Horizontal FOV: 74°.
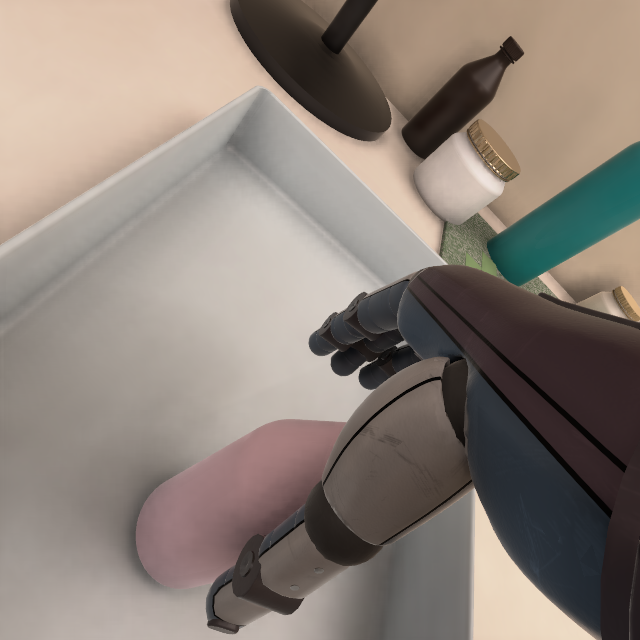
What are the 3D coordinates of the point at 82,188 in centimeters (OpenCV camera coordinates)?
(-13.4, -7.4, 23.9)

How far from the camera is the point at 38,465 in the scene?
16.4cm

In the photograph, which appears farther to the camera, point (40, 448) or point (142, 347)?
point (142, 347)

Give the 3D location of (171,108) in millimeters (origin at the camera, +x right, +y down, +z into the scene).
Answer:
(-112, -160, 320)

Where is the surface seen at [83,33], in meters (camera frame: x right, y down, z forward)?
(-0.167, -0.203, 0.299)

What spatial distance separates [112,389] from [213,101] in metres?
0.27

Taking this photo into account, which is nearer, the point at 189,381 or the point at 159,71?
the point at 189,381

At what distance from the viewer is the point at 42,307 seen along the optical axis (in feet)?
0.63

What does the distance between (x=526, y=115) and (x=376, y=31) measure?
0.25 meters

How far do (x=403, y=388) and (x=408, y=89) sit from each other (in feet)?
2.22

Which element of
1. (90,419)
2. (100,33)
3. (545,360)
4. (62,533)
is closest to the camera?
(545,360)

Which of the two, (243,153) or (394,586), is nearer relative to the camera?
(394,586)

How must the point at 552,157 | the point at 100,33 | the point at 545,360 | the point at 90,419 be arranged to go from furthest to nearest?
the point at 552,157, the point at 100,33, the point at 90,419, the point at 545,360

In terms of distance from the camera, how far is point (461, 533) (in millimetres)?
218

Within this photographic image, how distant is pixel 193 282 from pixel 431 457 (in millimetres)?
208

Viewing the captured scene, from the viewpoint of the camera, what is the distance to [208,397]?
0.730 feet

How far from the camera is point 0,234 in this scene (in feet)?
0.65

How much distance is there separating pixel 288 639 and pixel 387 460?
0.547ft

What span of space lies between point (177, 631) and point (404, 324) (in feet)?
0.51

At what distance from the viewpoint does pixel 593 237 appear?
51.7 centimetres

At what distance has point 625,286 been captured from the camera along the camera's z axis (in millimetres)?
735

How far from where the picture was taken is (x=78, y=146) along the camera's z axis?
0.25m

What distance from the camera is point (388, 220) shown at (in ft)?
1.11
